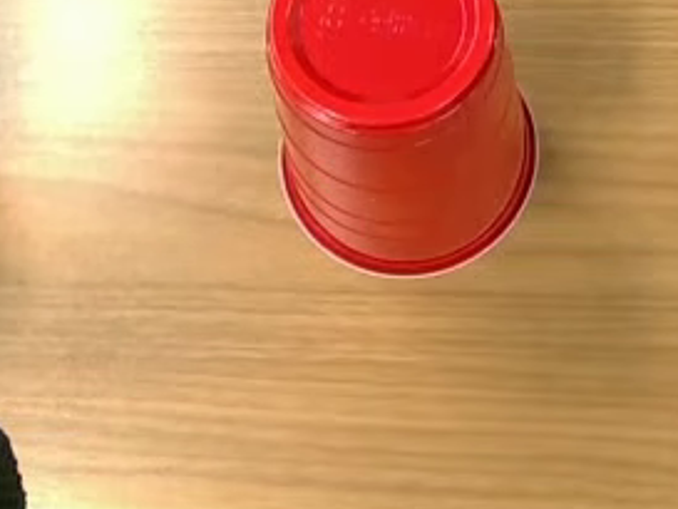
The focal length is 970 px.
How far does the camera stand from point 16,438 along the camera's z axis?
0.361 metres

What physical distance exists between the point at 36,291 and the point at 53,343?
0.068 ft

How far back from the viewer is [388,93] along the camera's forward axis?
0.251m

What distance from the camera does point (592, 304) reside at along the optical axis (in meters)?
0.343

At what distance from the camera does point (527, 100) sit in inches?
14.24

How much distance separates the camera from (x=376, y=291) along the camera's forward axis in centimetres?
35.5

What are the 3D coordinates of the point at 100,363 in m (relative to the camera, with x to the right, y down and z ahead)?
(-0.082, 0.037, 0.363)

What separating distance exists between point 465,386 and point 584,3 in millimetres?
156

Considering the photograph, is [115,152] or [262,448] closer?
[262,448]

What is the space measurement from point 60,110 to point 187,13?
0.061 meters

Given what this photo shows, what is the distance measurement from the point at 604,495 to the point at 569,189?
0.353 feet

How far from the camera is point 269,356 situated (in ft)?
1.166

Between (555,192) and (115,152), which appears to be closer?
(555,192)

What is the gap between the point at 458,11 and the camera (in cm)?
25.3

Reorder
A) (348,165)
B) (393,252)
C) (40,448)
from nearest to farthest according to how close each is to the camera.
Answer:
(348,165), (393,252), (40,448)

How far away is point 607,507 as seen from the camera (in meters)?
0.329

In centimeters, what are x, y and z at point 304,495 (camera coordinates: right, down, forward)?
(-1.0, 8.0, 34.4)

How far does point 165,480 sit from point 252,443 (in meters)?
0.031

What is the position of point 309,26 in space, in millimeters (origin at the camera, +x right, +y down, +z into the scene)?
(-8, -62, 258)

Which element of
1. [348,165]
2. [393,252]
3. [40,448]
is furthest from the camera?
[40,448]

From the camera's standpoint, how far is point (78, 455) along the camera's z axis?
1.172ft

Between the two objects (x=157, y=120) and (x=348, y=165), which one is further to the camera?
(x=157, y=120)

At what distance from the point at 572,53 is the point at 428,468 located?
0.163 meters
